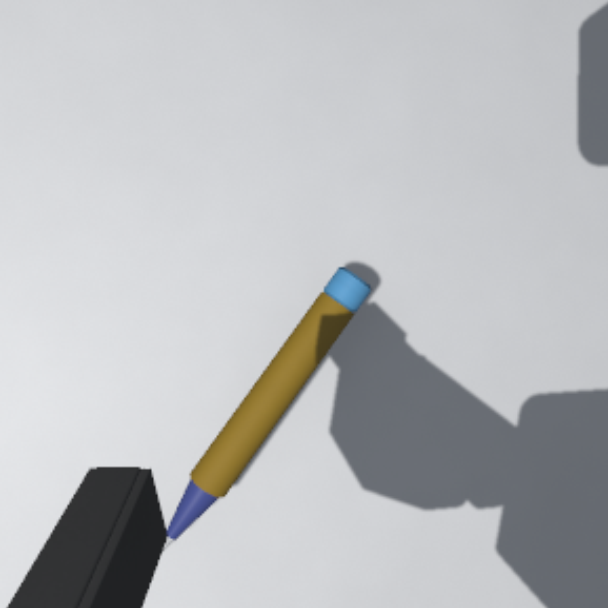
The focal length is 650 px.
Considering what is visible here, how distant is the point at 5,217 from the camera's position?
209mm

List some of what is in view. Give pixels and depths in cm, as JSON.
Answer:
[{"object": "marker", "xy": [270, 398], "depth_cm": 20.1}]

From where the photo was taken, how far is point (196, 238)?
210mm

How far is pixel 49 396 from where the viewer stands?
0.21m

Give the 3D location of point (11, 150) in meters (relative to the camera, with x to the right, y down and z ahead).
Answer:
(-0.086, -0.047, 0.208)

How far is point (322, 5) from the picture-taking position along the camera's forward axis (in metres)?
0.21

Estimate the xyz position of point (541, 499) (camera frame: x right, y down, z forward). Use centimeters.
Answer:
(8.2, 6.6, 21.7)

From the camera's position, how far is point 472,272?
21.3 cm

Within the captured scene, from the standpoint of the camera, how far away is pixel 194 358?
21.2cm

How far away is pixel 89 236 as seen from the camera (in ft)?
0.69

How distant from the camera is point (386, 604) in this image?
0.714 ft
